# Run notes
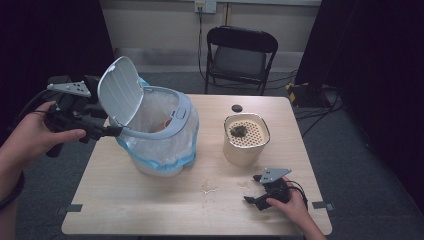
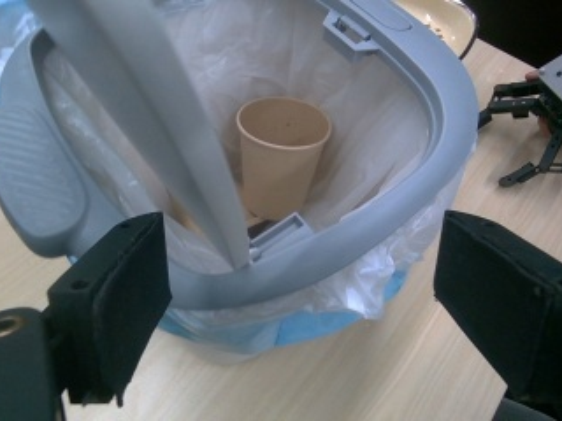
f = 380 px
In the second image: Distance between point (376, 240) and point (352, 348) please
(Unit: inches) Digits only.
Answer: 9.9
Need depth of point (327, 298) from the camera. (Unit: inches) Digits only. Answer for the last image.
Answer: 5.8
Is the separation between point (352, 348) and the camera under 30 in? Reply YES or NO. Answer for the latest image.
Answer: YES
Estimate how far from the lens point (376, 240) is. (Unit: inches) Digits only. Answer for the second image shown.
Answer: 5.7
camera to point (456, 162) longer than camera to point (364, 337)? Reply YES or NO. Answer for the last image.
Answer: NO
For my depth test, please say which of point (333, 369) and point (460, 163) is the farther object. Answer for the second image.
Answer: point (333, 369)
